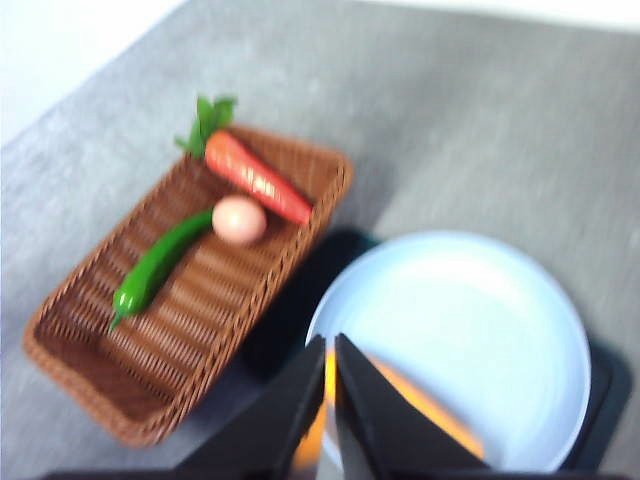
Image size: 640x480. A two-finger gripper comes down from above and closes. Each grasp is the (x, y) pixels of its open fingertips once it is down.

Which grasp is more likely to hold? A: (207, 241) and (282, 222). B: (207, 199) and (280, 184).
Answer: A

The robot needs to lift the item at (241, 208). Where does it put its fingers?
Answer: [[213, 230], [278, 224]]

